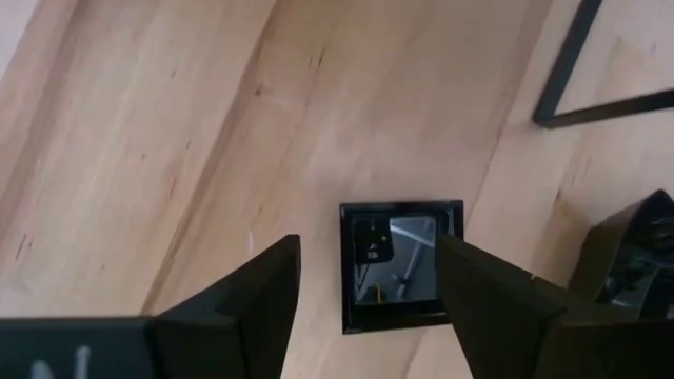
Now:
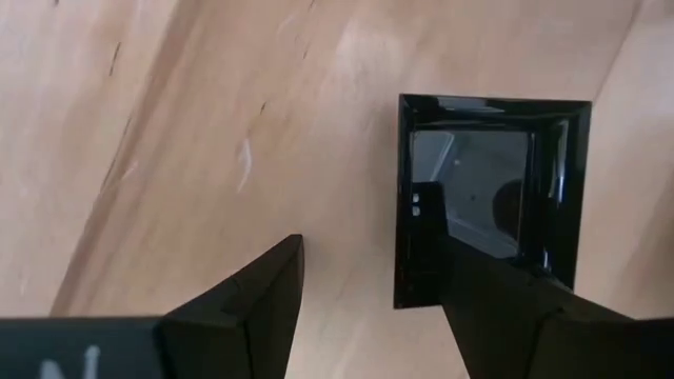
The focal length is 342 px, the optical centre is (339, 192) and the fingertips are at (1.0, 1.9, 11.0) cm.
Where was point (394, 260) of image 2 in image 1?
[342, 300]
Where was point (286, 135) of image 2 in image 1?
[275, 226]
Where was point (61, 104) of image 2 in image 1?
[142, 214]
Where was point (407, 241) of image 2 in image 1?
[347, 290]
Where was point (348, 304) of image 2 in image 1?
[315, 332]
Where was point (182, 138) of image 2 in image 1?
[211, 231]
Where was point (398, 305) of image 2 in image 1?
[345, 332]
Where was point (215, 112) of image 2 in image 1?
[231, 215]
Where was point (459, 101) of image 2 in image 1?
[377, 205]
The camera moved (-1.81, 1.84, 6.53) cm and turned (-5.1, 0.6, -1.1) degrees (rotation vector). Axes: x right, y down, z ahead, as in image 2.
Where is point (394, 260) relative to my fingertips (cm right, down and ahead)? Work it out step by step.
Match in image 1: (342, 300)
Lens distortion: small
With the camera's turn undone = (342, 300) rotated by (5.1, -0.6, 1.1) degrees = (337, 267)
Shift in x = 337 − 394 = -57 px
Pixels from centre = 337 − 339 = -2 px
Depth = (focal length × move right − pixels from centre × move ahead) / shift = (342 × (-1.81) − (-2) × 6.53) / (-57) = (-619.02 − (-13.06)) / (-57) = -605.96 / (-57) = 10.6 cm
Right of the camera = (x − centre x) × depth / focal length = (394 − 339) × 10.6 / 342 = 1.7 cm
Down from the camera = (y − centre y) × depth / focal length = (260 − 192) × 10.6 / 342 = 2.1 cm
Offset = (right, down, depth) − fingertips = (1.7, 2.1, 10.6) − (1.0, 1.9, 11.0) = (0.7, 0.2, -0.4) cm
Between the fingers? yes
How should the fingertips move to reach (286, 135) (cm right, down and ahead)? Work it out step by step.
Match in image 1: (275, 226)
Lens distortion: small
With the camera's turn undone = (275, 226) rotated by (5.1, -0.6, 1.1) degrees = (271, 194)
Shift in y = 194 − 135 = 59 px
Pixels from centre = 194 − 192 = 2 px
Depth = (focal length × move down − pixels from centre × move ahead) / shift = (342 × 1.84 − 2 × 6.53) / 59 = (629.28 − 13.06) / 59 = 616.22 / 59 = 10.4 cm
Right of the camera = (x − centre x) × depth / focal length = (286 − 339) × 10.4 / 342 = -1.6 cm
Down from the camera = (y − centre y) × depth / focal length = (135 − 192) × 10.4 / 342 = -1.7 cm
Offset = (right, down, depth) − fingertips = (-1.6, -1.7, 10.4) − (1.0, 1.9, 11.0) = (-2.6, -3.6, -0.6) cm
Between the fingers? no
